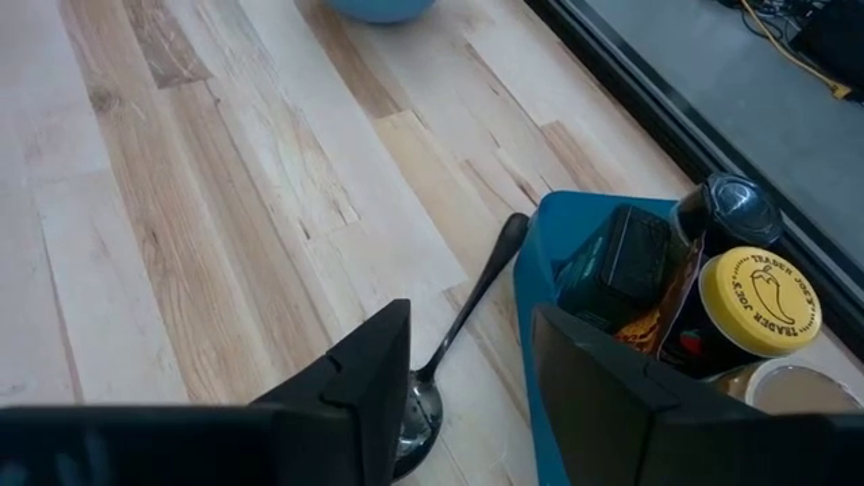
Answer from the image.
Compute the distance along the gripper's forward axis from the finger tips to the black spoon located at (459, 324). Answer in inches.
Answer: About 6 inches.
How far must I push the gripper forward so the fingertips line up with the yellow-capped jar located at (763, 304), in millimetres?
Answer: 72 millimetres.
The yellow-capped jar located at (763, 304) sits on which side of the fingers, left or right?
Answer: The yellow-capped jar located at (763, 304)? right.
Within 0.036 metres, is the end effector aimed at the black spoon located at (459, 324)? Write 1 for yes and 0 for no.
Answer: 0
